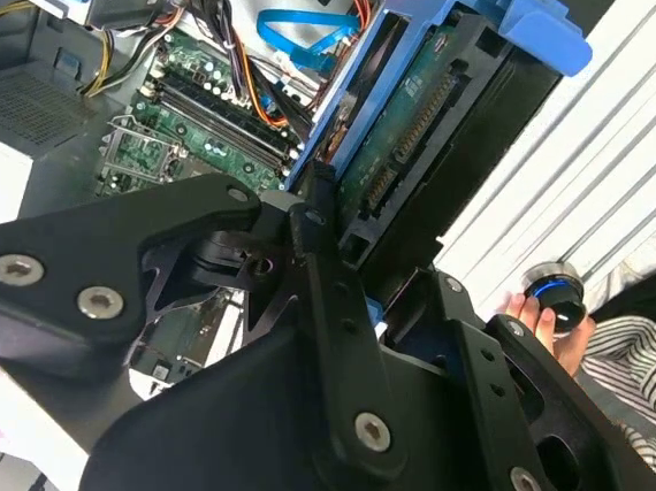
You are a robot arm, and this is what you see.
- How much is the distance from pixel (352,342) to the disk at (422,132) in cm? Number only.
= 6.1
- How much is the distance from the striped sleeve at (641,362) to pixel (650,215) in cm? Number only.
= 39.7
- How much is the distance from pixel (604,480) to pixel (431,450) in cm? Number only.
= 3.7
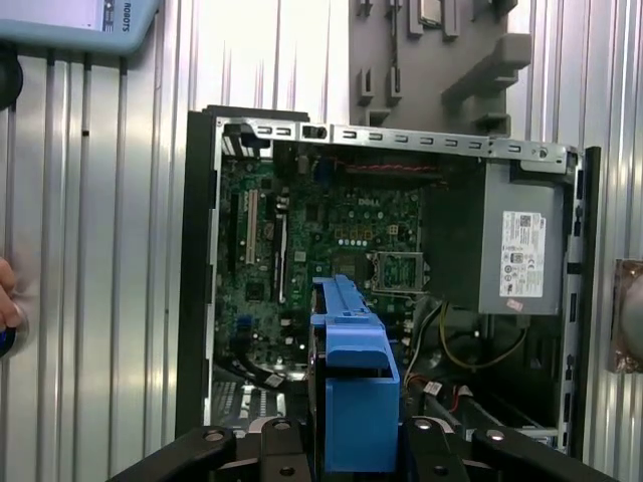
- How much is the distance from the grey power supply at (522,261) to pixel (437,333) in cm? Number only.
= 18.1
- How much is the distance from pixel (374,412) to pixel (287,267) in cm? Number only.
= 37.0
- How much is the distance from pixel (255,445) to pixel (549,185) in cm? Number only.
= 35.9
